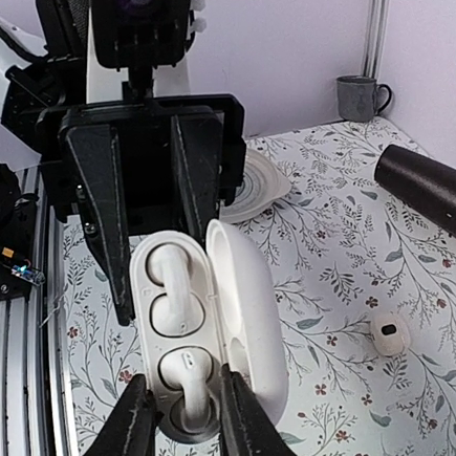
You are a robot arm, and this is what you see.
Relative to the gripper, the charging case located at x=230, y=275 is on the right.
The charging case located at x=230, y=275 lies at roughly 9 centimeters from the camera.
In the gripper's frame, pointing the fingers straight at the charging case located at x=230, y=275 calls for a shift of 1 centimeter right and 3 centimeters up.
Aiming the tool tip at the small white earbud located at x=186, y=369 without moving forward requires 0 centimeters left and 1 centimeter up.
